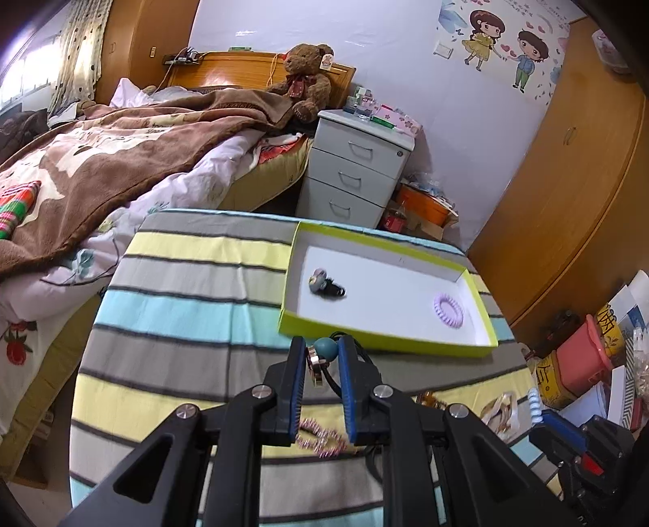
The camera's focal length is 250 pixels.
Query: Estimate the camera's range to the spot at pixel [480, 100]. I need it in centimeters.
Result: 87.6 centimeters
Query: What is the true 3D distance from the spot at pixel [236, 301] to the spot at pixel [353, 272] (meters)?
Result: 0.155 meters
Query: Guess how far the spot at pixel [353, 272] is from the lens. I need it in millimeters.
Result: 325 millimeters
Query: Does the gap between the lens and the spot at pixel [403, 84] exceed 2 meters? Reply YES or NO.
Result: NO
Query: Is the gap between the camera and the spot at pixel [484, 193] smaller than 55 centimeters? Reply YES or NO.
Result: NO
